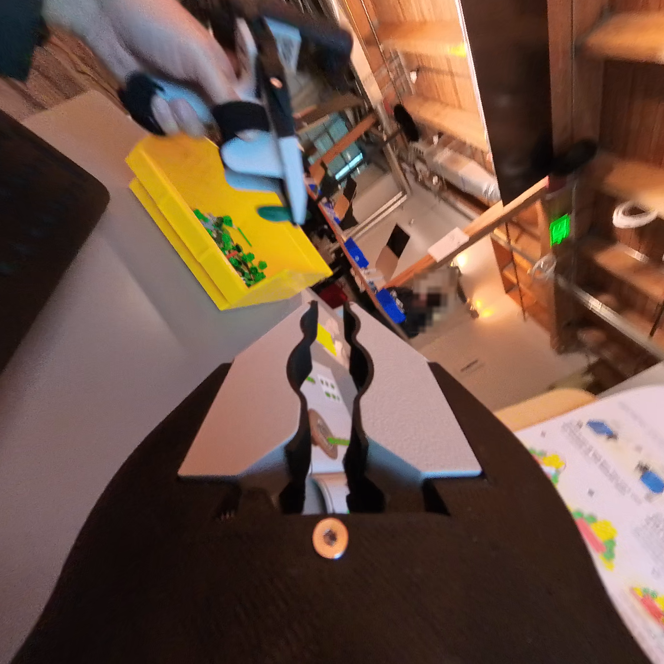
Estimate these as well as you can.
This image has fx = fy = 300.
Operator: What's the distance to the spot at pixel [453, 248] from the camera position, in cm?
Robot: roughly 357.6 centimeters
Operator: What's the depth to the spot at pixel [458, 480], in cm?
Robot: roughly 6.3 centimeters
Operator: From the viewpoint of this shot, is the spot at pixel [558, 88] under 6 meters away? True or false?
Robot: true
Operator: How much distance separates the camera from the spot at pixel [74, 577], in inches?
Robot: roughly 2.0 inches
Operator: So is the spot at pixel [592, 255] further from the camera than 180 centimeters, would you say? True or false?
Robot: true
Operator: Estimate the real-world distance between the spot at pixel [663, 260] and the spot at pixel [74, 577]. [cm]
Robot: roughly 507.1 centimeters
